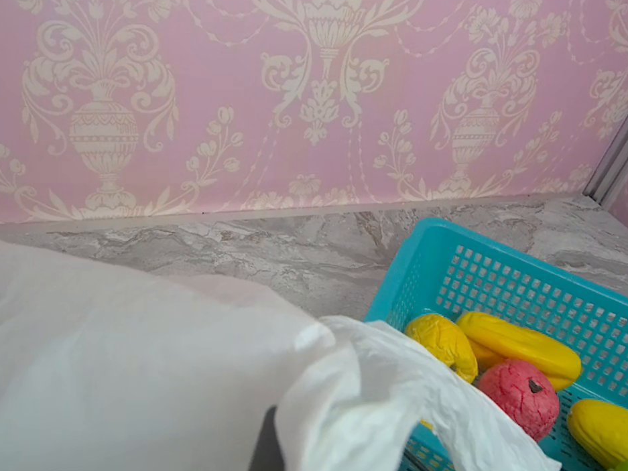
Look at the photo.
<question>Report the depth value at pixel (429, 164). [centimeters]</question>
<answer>76.6</answer>
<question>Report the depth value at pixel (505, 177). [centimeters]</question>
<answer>84.6</answer>
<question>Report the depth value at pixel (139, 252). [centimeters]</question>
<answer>57.8</answer>
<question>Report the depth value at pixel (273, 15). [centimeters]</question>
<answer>53.0</answer>
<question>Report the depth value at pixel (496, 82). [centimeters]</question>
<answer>70.1</answer>
